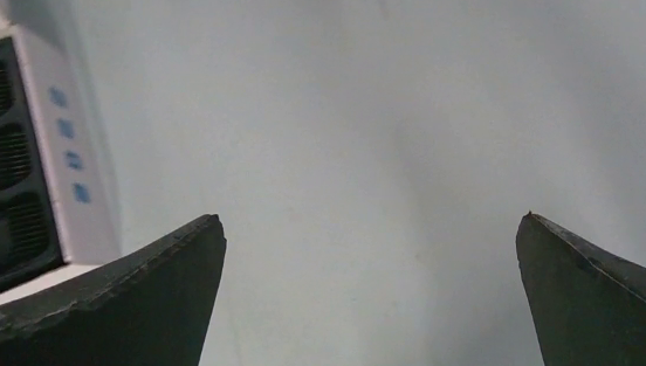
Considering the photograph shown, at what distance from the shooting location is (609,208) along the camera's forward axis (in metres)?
0.356

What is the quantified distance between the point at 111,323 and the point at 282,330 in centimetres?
31.3

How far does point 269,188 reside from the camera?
16.33 inches

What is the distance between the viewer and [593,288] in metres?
0.095

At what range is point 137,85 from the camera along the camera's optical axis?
1.505 feet

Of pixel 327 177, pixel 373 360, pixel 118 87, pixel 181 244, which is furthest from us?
pixel 118 87

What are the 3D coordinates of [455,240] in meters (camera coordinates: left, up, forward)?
(-0.101, -0.043, 0.376)

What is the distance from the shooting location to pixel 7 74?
42.4 cm

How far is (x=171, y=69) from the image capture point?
1.493 ft

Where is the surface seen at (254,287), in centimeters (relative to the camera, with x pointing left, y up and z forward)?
(5.2, -8.1, 40.2)

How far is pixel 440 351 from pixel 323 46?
10.35 inches

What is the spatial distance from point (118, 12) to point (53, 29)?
66 millimetres

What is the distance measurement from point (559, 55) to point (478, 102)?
0.077 meters

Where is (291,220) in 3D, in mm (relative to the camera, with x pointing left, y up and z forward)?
(23, -30, 406)

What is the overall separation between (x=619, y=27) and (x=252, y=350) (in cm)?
38.6

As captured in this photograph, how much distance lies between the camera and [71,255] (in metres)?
0.372

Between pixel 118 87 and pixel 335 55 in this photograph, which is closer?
pixel 335 55

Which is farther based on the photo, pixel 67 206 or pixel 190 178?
pixel 190 178

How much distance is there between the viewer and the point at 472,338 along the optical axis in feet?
1.181

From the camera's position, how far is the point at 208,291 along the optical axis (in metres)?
0.140

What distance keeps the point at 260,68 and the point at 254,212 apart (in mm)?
124

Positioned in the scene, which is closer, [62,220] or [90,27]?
[62,220]

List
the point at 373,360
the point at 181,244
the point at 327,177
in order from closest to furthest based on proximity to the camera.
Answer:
the point at 181,244 → the point at 373,360 → the point at 327,177
